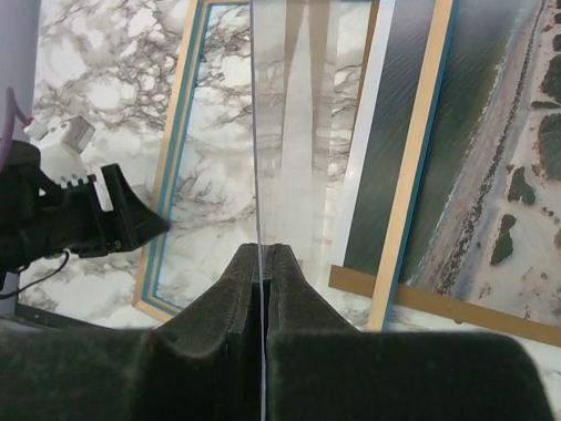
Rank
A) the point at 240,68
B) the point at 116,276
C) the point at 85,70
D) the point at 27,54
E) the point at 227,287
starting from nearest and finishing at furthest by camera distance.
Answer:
the point at 227,287 → the point at 240,68 → the point at 116,276 → the point at 85,70 → the point at 27,54

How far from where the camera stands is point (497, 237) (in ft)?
1.259

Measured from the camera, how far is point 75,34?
0.710 m

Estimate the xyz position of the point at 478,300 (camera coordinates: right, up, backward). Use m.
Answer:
(0.178, -0.081, -0.389)

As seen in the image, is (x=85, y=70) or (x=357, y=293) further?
(x=85, y=70)

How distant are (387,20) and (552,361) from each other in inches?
13.89

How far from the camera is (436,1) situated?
41.0cm

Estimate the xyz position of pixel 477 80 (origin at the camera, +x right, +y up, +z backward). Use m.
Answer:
(0.183, 0.121, -0.396)

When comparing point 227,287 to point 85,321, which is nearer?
point 227,287

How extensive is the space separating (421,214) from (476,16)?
0.194 metres

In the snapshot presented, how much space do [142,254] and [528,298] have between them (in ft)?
1.537

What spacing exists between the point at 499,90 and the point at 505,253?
147mm

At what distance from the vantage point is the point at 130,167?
63.1 cm

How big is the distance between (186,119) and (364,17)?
262mm

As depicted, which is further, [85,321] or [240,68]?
[85,321]

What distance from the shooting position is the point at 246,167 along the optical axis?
1.729ft

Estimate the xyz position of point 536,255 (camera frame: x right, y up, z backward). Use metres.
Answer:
(0.219, -0.038, -0.368)

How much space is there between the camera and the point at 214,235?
0.549 metres

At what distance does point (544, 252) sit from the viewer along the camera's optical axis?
1.197 ft

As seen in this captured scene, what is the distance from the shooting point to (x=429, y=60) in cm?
41.0

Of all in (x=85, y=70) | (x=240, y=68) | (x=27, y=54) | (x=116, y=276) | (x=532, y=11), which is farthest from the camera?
(x=27, y=54)

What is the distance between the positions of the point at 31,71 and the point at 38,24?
91 mm

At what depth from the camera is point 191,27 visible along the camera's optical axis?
56.9cm
